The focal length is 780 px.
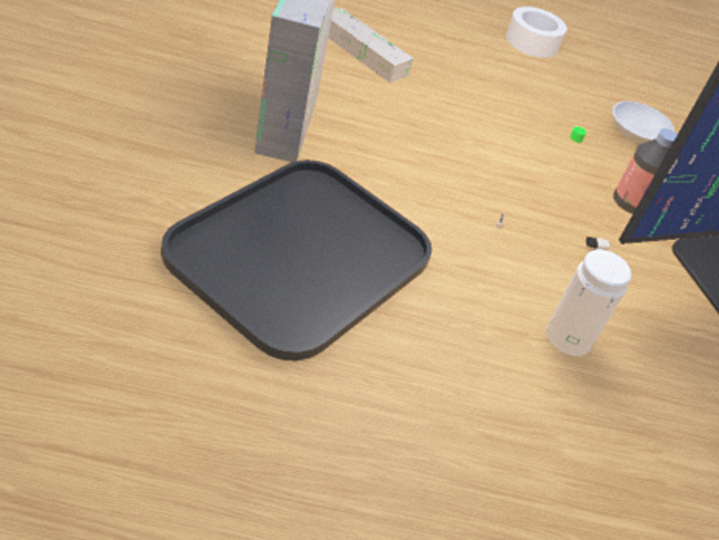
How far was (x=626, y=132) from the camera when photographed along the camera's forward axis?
4.223 feet

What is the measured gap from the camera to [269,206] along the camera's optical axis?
1027 mm

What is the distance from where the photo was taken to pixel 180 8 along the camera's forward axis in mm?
1330

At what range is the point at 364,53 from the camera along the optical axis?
1.31 meters

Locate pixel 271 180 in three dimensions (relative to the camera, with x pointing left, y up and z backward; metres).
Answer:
(0.118, 0.121, -1.053)

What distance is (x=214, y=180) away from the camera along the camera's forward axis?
1.05m

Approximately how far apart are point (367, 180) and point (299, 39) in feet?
0.76

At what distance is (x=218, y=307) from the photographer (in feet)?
2.91

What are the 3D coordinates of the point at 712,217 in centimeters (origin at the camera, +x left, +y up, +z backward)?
(-44.7, 6.6, -95.4)

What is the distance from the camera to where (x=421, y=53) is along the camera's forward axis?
54.49 inches

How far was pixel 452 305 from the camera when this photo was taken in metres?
0.97

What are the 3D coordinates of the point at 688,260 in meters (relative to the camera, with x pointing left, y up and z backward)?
(-0.479, 0.013, -1.101)

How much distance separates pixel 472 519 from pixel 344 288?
31.0cm

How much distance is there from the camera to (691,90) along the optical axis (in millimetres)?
1492
